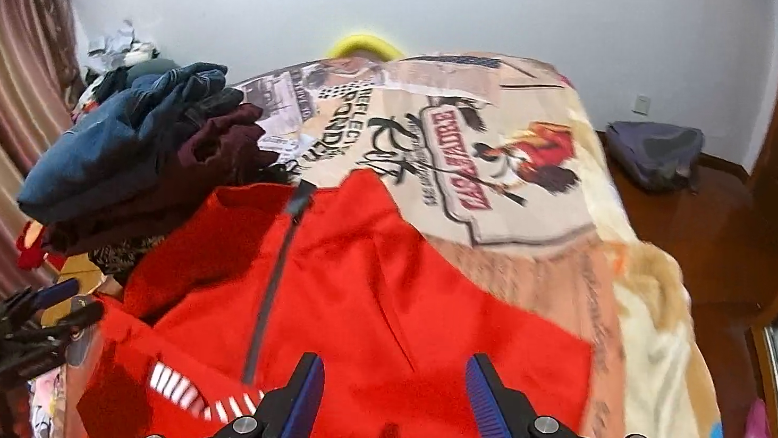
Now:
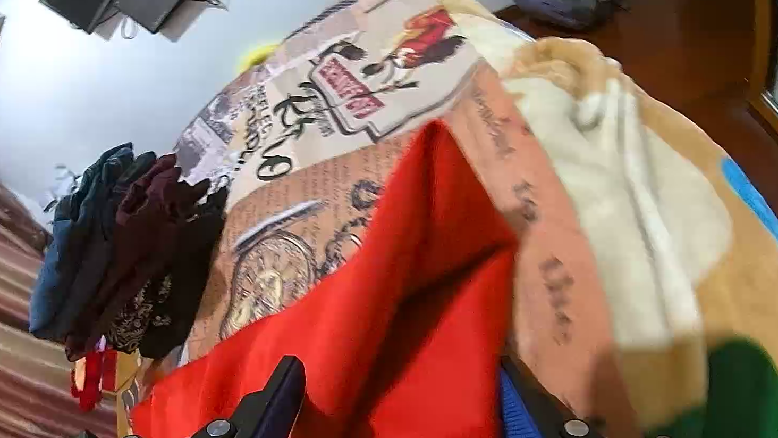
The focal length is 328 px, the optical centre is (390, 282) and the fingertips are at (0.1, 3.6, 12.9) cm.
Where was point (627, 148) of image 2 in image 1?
[668, 396]
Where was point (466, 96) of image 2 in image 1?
[577, 267]
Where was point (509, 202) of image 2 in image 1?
[590, 417]
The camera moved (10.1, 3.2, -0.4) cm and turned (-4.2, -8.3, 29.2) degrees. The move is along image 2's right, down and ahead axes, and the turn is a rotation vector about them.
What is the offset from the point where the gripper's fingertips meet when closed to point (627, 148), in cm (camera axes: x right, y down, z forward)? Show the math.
In image 1: (668, 396)
Lens distortion: too large to triangulate
Estimated depth ≈ 13.5 cm
Right of the camera ≈ 13.2 cm
Down from the camera ≈ -7.4 cm
From the fingertips = (right, down, depth) - fingertips = (13.2, -7.4, 13.5) - (0.1, 3.6, 12.9) = (13.1, -11.0, 0.6) cm
Between the fingers? no
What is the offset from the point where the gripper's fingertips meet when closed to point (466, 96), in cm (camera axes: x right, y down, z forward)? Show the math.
In image 1: (577, 267)
Lens distortion: too large to triangulate
Estimated depth ≈ 22.8 cm
Right of the camera ≈ 6.2 cm
Down from the camera ≈ -14.9 cm
From the fingertips = (right, down, depth) - fingertips = (6.2, -14.9, 22.8) - (0.1, 3.6, 12.9) = (6.1, -18.5, 9.9) cm
Between the fingers? no
